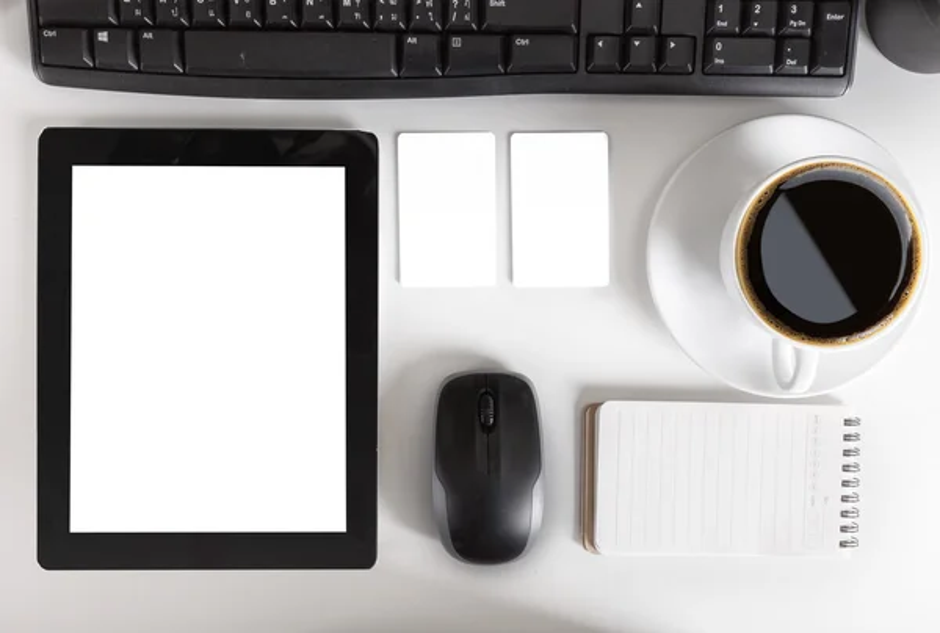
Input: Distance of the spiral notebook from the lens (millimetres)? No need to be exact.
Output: 806 mm
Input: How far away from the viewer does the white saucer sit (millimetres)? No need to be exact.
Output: 793 mm
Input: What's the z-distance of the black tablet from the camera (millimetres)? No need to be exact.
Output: 798 mm
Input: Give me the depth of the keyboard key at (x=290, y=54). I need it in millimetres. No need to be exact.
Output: 765 mm
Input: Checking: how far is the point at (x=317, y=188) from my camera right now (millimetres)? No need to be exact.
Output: 794 mm
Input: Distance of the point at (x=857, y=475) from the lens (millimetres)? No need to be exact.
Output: 815 mm
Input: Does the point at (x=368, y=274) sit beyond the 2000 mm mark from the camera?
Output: No
